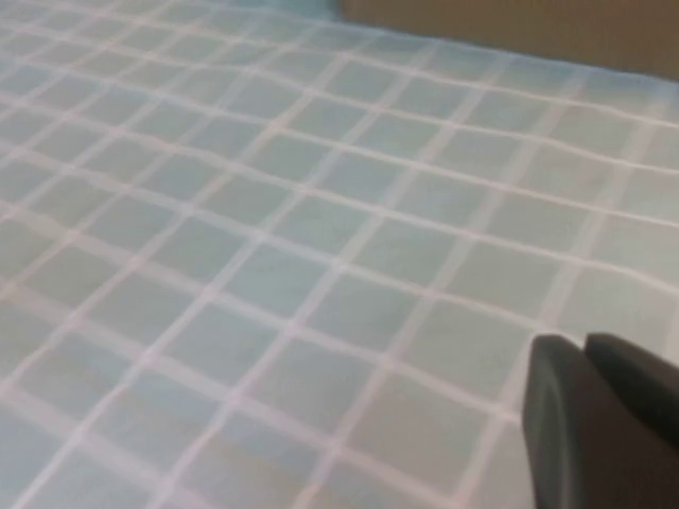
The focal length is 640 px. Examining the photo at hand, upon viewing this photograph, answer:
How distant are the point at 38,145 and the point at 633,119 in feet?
1.221

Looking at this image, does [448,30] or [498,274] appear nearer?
[498,274]

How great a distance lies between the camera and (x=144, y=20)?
0.545m

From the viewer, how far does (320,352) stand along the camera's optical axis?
0.284m

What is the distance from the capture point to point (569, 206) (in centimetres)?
32.3

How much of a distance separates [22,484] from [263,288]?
130mm

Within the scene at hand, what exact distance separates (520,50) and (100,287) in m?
0.301

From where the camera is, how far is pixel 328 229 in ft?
1.107

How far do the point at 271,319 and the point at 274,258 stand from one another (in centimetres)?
4.0

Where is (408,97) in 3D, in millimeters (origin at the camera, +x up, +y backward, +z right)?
(110, -413, 46)

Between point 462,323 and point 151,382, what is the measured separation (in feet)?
0.457

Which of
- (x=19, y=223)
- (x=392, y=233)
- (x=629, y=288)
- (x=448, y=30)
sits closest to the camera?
(x=629, y=288)

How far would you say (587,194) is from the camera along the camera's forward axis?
1.074ft

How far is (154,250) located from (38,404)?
9.7 centimetres

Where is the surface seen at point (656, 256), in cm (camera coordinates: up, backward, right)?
(0.6, -29.3, 14.4)

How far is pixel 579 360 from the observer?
104mm

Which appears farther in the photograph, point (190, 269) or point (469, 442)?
point (190, 269)

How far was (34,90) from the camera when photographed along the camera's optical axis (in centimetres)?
48.8

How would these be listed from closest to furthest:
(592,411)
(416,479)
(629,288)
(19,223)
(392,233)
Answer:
(592,411), (416,479), (629,288), (392,233), (19,223)

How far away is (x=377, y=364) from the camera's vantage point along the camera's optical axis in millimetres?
275

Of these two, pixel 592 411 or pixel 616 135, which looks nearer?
pixel 592 411

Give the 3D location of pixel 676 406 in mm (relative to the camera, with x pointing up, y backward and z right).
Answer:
(-19, -91, 48)

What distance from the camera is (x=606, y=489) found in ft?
0.235
